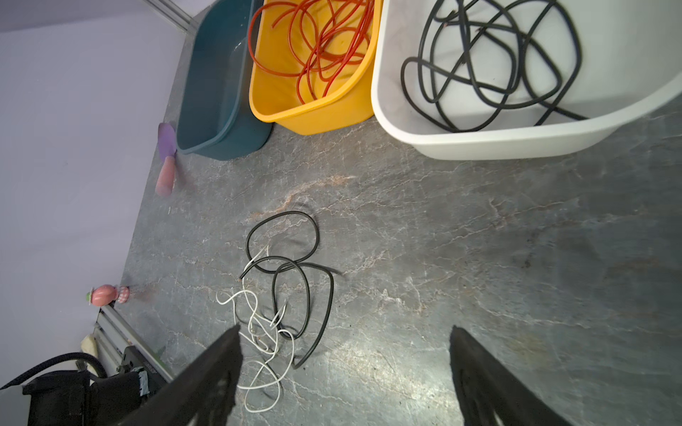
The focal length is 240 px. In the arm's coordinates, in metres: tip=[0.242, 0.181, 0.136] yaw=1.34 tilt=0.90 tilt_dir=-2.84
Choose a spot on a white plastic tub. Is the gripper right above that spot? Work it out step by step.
White plastic tub: pixel (612, 85)
Spot straight below the gripper: (424, 307)
Error right in the picture ≈ 0.136 m
Error up in the picture ≈ 0.135 m
Picture right, in the arm's axes = (cos(yaw), sin(yaw)) = (cos(1.34), sin(1.34)) = (0.229, 0.973)
Picture up, in the arm's axes = (-sin(yaw), cos(yaw)) = (-0.973, 0.229)
Move = error right × picture right + error up × picture up = 0.136 × (0.229, 0.973) + 0.135 × (-0.973, 0.229) = (-0.100, 0.163) m
Goal = tip + move = (0.242, 0.181) + (-0.100, 0.163) = (0.142, 0.344) m
Distance to move = √((-0.100)² + 0.163²) = 0.191 m
Lined up (within 0.02 m)? 0.191 ≥ 0.02, so no
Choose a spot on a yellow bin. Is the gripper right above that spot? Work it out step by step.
Yellow bin: pixel (339, 110)
Spot straight below the gripper: (424, 307)
Error right in the picture ≈ -0.051 m
Error up in the picture ≈ 0.166 m
Picture right, in the arm's axes = (cos(yaw), sin(yaw)) = (cos(1.34), sin(1.34)) = (0.229, 0.973)
Picture up, in the arm's axes = (-sin(yaw), cos(yaw)) = (-0.973, 0.229)
Move = error right × picture right + error up × picture up = -0.051 × (0.229, 0.973) + 0.166 × (-0.973, 0.229) = (-0.173, -0.012) m
Goal = tip + move = (0.242, 0.181) + (-0.173, -0.012) = (0.069, 0.169) m
Distance to move = √((-0.173)² + (-0.012)²) = 0.173 m
Lined up (within 0.02 m)? 0.173 ≥ 0.02, so no
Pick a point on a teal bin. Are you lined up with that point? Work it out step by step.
Teal bin: pixel (231, 139)
Spot straight below the gripper: (424, 307)
Error right in the picture ≈ -0.216 m
Error up in the picture ≈ 0.184 m
Picture right, in the arm's axes = (cos(yaw), sin(yaw)) = (cos(1.34), sin(1.34)) = (0.229, 0.973)
Picture up, in the arm's axes = (-sin(yaw), cos(yaw)) = (-0.973, 0.229)
Move = error right × picture right + error up × picture up = -0.216 × (0.229, 0.973) + 0.184 × (-0.973, 0.229) = (-0.228, -0.168) m
Goal = tip + move = (0.242, 0.181) + (-0.228, -0.168) = (0.014, 0.013) m
Distance to move = √((-0.228)² + (-0.168)²) = 0.283 m
Lined up (within 0.02 m)? 0.283 ≥ 0.02, so no
